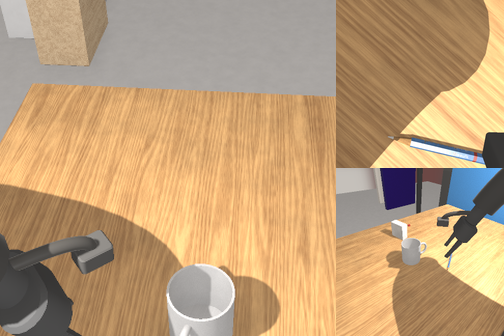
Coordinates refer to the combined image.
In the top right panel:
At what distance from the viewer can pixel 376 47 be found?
0.201 m

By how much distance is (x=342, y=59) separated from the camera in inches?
7.88

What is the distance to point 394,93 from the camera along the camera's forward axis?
20.3cm

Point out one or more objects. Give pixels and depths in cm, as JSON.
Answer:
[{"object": "pencil", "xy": [444, 150], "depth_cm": 19.8}]

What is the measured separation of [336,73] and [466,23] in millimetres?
113

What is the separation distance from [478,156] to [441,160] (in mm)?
30

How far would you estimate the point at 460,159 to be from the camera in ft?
0.677

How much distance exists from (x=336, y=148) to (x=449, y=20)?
0.140 m

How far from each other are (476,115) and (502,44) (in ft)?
0.196

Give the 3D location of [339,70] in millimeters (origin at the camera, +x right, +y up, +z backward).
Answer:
(-66, 11, -201)

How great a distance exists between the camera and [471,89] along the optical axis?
0.204 meters

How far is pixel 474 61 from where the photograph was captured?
0.203 metres

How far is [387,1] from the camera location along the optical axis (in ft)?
0.654

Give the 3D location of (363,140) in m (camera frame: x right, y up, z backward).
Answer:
(-0.047, -0.047, -0.204)

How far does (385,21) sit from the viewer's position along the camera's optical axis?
200mm
